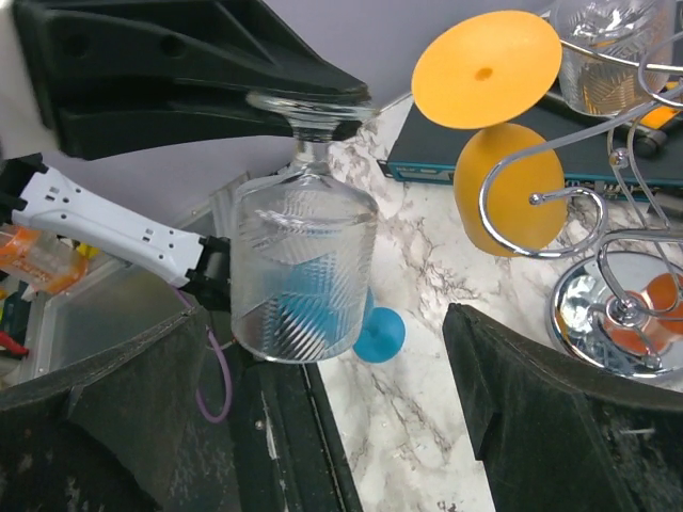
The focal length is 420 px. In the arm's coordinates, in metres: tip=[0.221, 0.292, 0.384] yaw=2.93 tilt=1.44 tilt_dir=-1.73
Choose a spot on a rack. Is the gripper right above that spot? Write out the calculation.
Rack: pixel (603, 320)
Where the gripper would land: (478, 449)
Gap right in the image ≈ 0.149 m
Gap up in the image ≈ 0.111 m
Image right, in the arm's axes = (cos(yaw), sin(yaw)) = (cos(2.93), sin(2.93)) = (-0.978, 0.210)
Image up, in the arm's axes = (-sin(yaw), cos(yaw)) = (-0.210, -0.978)
Move = gap right * image right + gap up * image up = 0.149 * (-0.978, 0.210) + 0.111 * (-0.210, -0.978) = (-0.169, -0.077) m
New position = tip + move = (0.221, 0.292) + (-0.169, -0.077) = (0.052, 0.215) m
Length of the move = sqrt((-0.169)^2 + (-0.077)^2) = 0.186 m
Lined up (within 0.02 m)? 0.186 >= 0.02, so no
